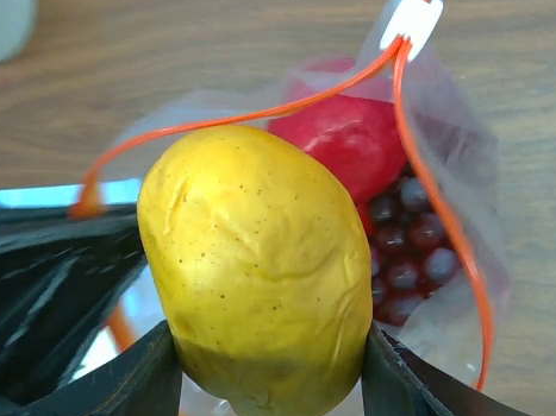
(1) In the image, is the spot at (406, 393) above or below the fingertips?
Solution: Below.
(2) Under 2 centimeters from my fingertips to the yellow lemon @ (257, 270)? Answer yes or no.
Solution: No.
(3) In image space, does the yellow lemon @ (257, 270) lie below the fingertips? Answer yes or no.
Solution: No.
